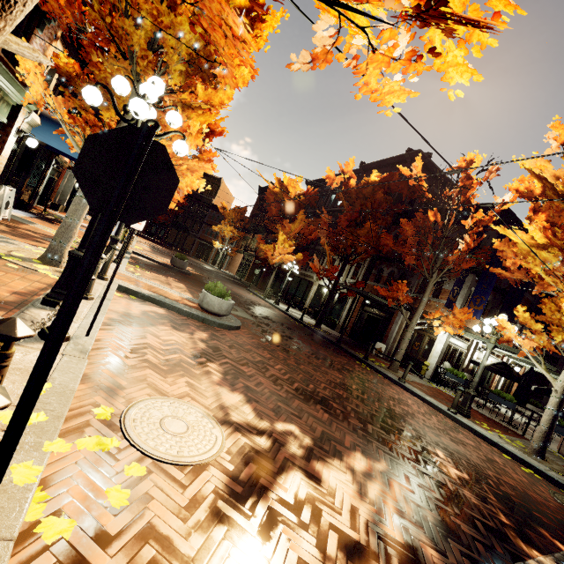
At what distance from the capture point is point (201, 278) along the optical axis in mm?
18266

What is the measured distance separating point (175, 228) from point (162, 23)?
4295 cm

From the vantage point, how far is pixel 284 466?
298cm

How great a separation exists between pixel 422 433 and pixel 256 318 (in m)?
7.29

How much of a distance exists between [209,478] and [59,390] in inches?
58.6

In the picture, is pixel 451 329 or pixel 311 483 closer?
pixel 311 483

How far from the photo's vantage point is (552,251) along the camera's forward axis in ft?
25.6

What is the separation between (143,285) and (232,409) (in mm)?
5756

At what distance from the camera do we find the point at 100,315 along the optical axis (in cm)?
444

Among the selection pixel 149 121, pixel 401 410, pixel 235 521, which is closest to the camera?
pixel 235 521

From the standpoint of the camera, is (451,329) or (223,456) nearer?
(223,456)

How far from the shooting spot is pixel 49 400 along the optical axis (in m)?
2.26

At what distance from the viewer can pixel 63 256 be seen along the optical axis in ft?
20.1

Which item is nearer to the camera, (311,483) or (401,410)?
(311,483)

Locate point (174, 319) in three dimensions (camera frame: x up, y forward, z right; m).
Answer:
(-0.87, 6.58, -2.52)

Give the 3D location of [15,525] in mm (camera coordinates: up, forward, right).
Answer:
(-1190, 1377, -1302)

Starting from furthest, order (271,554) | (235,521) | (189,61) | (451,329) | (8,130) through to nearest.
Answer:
1. (451,329)
2. (8,130)
3. (189,61)
4. (235,521)
5. (271,554)

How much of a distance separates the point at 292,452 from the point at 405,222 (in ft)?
37.1

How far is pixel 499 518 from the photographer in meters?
3.87

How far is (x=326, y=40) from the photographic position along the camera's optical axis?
200 cm

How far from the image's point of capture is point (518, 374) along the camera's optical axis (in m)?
14.0

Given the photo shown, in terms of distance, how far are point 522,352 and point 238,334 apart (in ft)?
30.4

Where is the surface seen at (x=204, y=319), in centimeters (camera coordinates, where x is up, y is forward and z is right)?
(-98, 740, -205)
